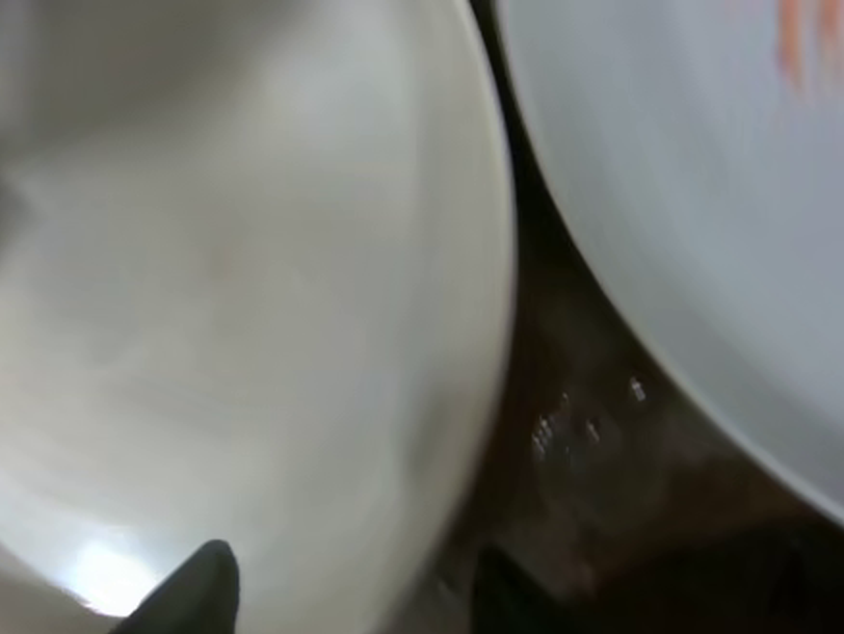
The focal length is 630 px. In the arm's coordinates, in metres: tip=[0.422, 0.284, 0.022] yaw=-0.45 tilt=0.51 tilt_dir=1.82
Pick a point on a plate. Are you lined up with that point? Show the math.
Plate: pixel (203, 172)
Spot straight below the gripper: (388, 528)
Offset right in the image ~ -0.039 m
Offset up in the image ~ 0.068 m
Image right, in the arm's axes = (cos(yaw), sin(yaw)) = (cos(-0.45), sin(-0.45)) = (0.900, -0.435)
Image up, in the arm's axes = (-sin(yaw), cos(yaw)) = (0.435, 0.900)
Move = offset right * image right + offset up * image up = -0.039 * (0.900, -0.435) + 0.068 * (0.435, 0.900) = (-0.006, 0.078) m
Goal = tip + move = (0.422, 0.284) + (-0.006, 0.078) = (0.416, 0.362) m
Distance to move = sqrt((-0.006)**2 + 0.078**2) = 0.078 m
Lined up (within 0.02 m)? 0.078 >= 0.02, so no
